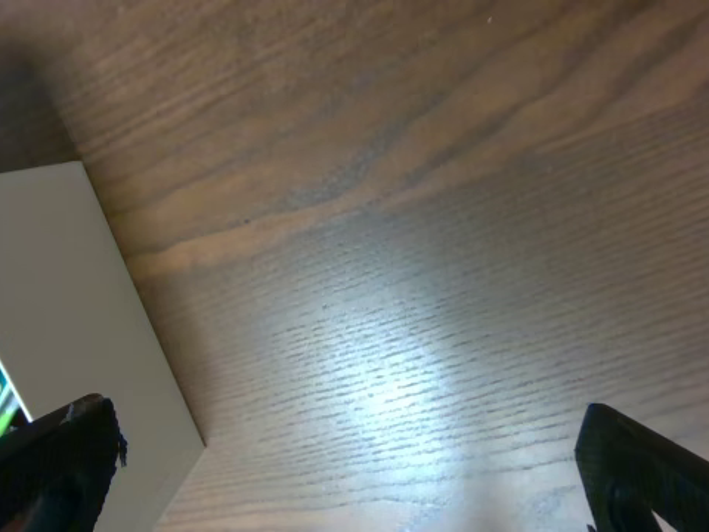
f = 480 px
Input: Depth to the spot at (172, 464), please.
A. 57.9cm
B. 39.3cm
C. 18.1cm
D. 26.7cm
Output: D
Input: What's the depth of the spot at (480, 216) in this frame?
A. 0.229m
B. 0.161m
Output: A
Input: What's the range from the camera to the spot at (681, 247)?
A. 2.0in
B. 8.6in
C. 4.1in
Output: B
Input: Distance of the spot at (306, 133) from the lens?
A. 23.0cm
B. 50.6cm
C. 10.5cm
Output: A
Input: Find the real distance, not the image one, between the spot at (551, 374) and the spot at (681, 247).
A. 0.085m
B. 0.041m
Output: A
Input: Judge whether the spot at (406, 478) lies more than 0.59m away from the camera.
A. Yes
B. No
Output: B
